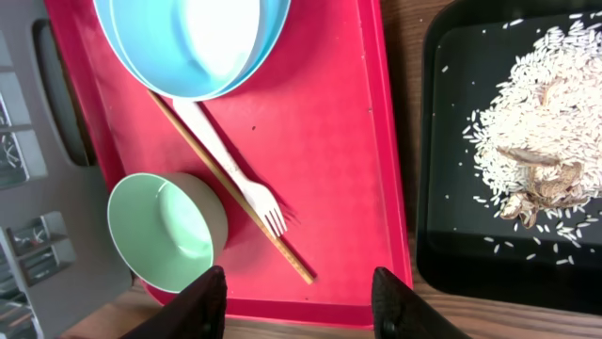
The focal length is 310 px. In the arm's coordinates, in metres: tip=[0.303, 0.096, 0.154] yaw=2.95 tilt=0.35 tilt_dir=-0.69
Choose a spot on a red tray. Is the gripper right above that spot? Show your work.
Red tray: at (304, 121)
Spot straight below the gripper: (361, 161)
Error right in the image ≈ -0.047 m
Error up in the image ≈ 0.029 m
Image right, in the arm's axes = (cos(yaw), sin(yaw)) = (cos(2.95), sin(2.95)) = (-0.982, 0.190)
Image up, in the arm's axes = (-sin(yaw), cos(yaw)) = (-0.190, -0.982)
Move = error right × image right + error up × image up = -0.047 × (-0.982, 0.190) + 0.029 × (-0.190, -0.982) = (0.041, -0.037) m
Target = tip + move = (0.303, 0.096) + (0.041, -0.037) = (0.344, 0.059) m
Distance to move = √(0.041² + (-0.037)²) = 0.055 m
Lined up (within 0.02 m)? 0.055 ≥ 0.02, so no
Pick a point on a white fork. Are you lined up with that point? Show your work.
White fork: at (260, 198)
Spot straight below the gripper: (361, 161)
Error right in the image ≈ -0.088 m
Error up in the image ≈ -0.040 m
Image right, in the arm's axes = (cos(yaw), sin(yaw)) = (cos(2.95), sin(2.95)) = (-0.982, 0.190)
Image up, in the arm's axes = (-sin(yaw), cos(yaw)) = (-0.190, -0.982)
Move = error right × image right + error up × image up = -0.088 × (-0.982, 0.190) + (-0.040) × (-0.190, -0.982) = (0.094, 0.023) m
Target = tip + move = (0.303, 0.096) + (0.094, 0.023) = (0.397, 0.119) m
Distance to move = √(0.094² + 0.023²) = 0.097 m
Lined up (within 0.02 m)? 0.097 ≥ 0.02, so no
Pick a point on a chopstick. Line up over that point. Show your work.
Chopstick: at (216, 169)
Spot straight below the gripper: (361, 161)
Error right in the image ≈ -0.132 m
Error up in the image ≈ -0.017 m
Image right, in the arm's axes = (cos(yaw), sin(yaw)) = (cos(2.95), sin(2.95)) = (-0.982, 0.190)
Image up, in the arm's axes = (-sin(yaw), cos(yaw)) = (-0.190, -0.982)
Move = error right × image right + error up × image up = -0.132 × (-0.982, 0.190) + (-0.017) × (-0.190, -0.982) = (0.133, -0.008) m
Target = tip + move = (0.303, 0.096) + (0.133, -0.008) = (0.436, 0.088) m
Distance to move = √(0.133² + (-0.008)²) = 0.133 m
Lined up before moving (within 0.02 m)? 0.133 ≥ 0.02, so no
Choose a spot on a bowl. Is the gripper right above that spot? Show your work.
Bowl: at (166, 215)
Spot straight below the gripper: (361, 161)
Error right in the image ≈ -0.202 m
Error up in the image ≈ -0.075 m
Image right, in the arm's axes = (cos(yaw), sin(yaw)) = (cos(2.95), sin(2.95)) = (-0.982, 0.190)
Image up, in the arm's axes = (-sin(yaw), cos(yaw)) = (-0.190, -0.982)
Move = error right × image right + error up × image up = -0.202 × (-0.982, 0.190) + (-0.075) × (-0.190, -0.982) = (0.213, 0.035) m
Target = tip + move = (0.303, 0.096) + (0.213, 0.035) = (0.516, 0.131) m
Distance to move = √(0.213² + 0.035²) = 0.216 m
Lined up (within 0.02 m)? 0.216 ≥ 0.02, so no
